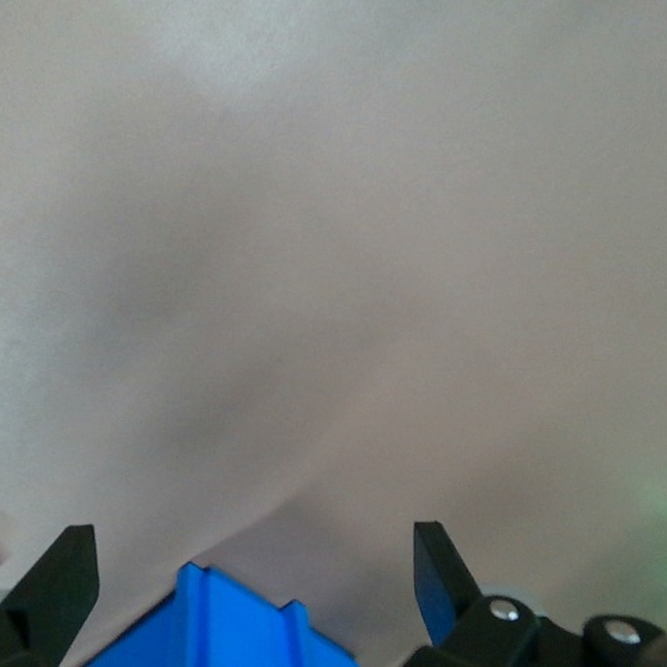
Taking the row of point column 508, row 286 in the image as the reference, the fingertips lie below it.
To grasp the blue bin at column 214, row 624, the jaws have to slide left.
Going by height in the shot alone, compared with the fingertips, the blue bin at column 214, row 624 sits lower.
